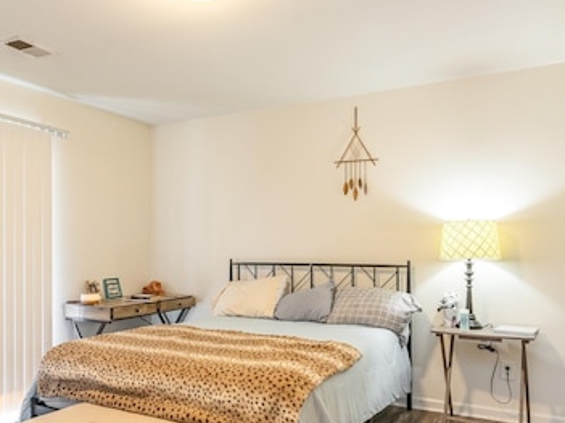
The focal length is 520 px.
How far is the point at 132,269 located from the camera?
194 inches

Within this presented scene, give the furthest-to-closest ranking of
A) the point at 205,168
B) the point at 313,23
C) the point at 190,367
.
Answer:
1. the point at 205,168
2. the point at 313,23
3. the point at 190,367

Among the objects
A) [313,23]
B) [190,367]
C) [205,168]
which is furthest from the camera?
[205,168]

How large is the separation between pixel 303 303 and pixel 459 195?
140 cm

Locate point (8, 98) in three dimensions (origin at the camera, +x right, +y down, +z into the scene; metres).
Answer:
(-2.04, -0.83, 3.79)

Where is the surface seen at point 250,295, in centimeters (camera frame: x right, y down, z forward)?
(-27, 68, 415)

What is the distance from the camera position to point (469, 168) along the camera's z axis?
157 inches

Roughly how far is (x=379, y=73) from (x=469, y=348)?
2.09m

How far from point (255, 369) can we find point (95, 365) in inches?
32.5

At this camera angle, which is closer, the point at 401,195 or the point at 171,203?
the point at 401,195

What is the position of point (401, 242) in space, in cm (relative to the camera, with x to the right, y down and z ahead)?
(92, 25, 416)

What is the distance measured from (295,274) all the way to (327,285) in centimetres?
53

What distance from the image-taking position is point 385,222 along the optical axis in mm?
4241

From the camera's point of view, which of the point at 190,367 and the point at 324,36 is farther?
the point at 324,36

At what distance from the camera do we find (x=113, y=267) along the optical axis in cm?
469

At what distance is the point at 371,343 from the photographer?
307 cm

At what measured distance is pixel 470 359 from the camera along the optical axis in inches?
152

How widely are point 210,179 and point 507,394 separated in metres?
3.05

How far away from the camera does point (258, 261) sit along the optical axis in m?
4.69

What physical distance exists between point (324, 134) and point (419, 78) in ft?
2.88

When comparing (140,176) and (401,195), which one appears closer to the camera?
(401,195)

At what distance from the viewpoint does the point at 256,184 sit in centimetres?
476

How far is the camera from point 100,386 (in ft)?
7.91
